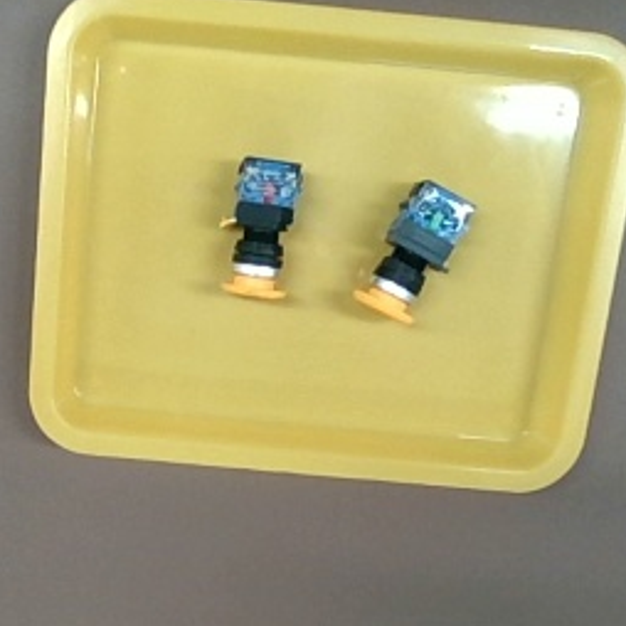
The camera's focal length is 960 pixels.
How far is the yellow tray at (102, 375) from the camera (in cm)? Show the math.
Actual size ≈ 33.8 cm
Edges: (38, 215), (617, 268)
Size in pixels = √((617 - 38)² + (268 - 215)²) = 581 px
Depth = focal length · actual size / size in pixels = 960 · 33.8 / 581 = 55.8 cm
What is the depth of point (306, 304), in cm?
58.5
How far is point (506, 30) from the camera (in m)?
0.531
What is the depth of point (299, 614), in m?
0.627
